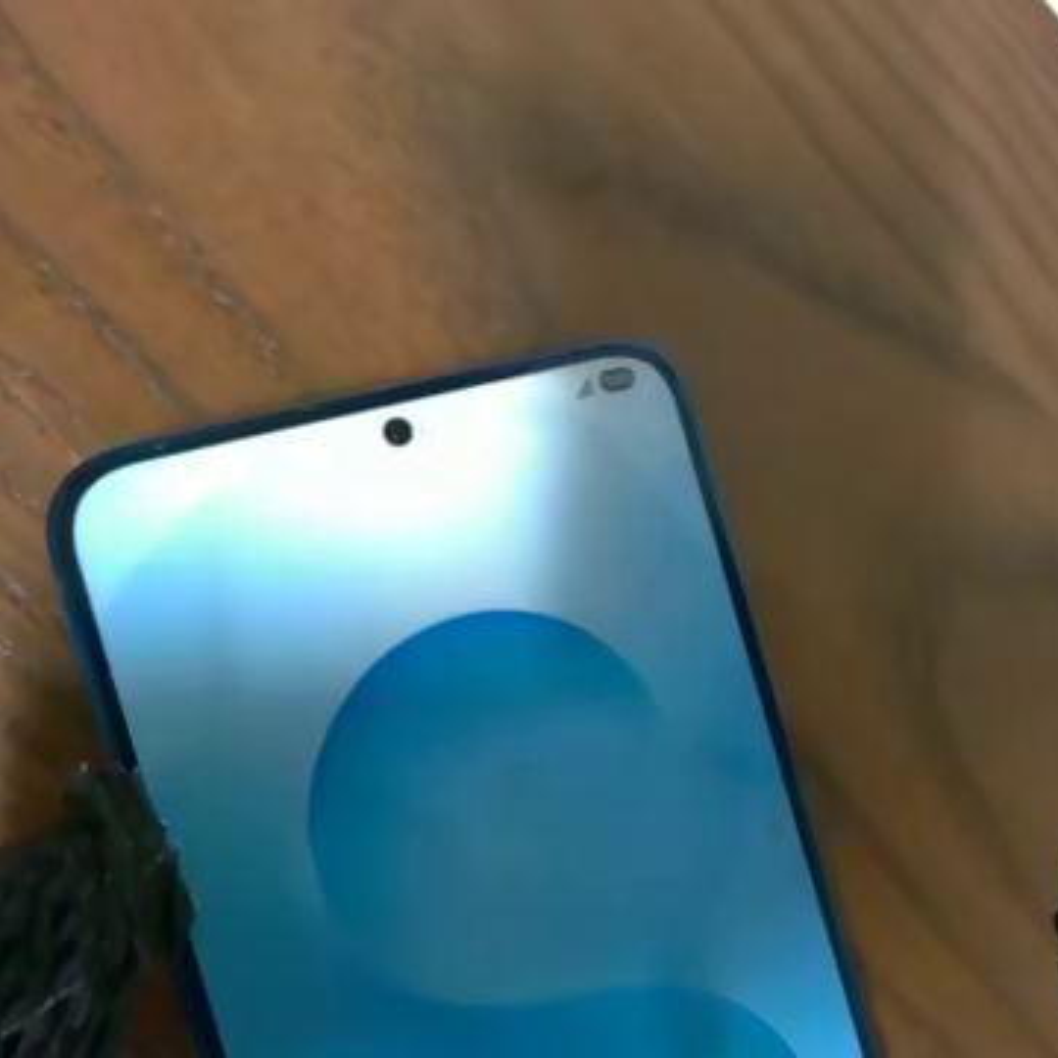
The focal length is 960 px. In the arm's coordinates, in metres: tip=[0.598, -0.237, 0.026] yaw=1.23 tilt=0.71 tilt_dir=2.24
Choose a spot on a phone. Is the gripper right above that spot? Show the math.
Phone: pixel (404, 592)
Spot straight below the gripper: (540, 834)
Error right in the picture ≈ -0.017 m
Error up in the picture ≈ 0.028 m
Picture right, in the arm's axes = (cos(yaw), sin(yaw)) = (cos(1.23), sin(1.23)) = (0.334, 0.942)
Picture up, in the arm's axes = (-sin(yaw), cos(yaw)) = (-0.942, 0.334)
Move = error right × picture right + error up × picture up = -0.017 × (0.334, 0.942) + 0.028 × (-0.942, 0.334) = (-0.032, -0.007) m
Goal = tip + move = (0.598, -0.237) + (-0.032, -0.007) = (0.566, -0.244) m
Distance to move = √((-0.032)² + (-0.007)²) = 0.033 m
Lined up (within 0.02 m)? 0.033 ≥ 0.02, so no
